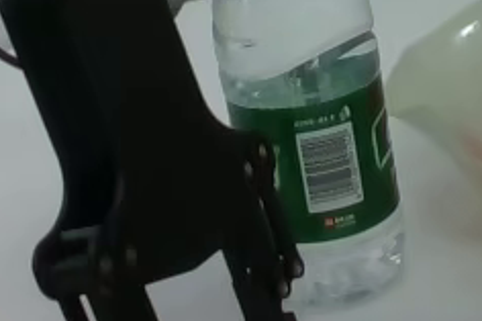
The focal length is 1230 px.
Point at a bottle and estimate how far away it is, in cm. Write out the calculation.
Pixel: (291, 5)
Edge pixels: (221, 78), (375, 51)
Size in the image = √((375 - 221)² + (78 - 51)²) = 156 px
Physical size ≈ 5.8 cm
Depth = focal length × physical size / size in the image = 1230 × 5.8 / 156 = 45.7 cm
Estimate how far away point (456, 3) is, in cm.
83.9
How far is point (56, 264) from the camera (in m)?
0.349
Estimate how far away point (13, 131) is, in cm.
72.2
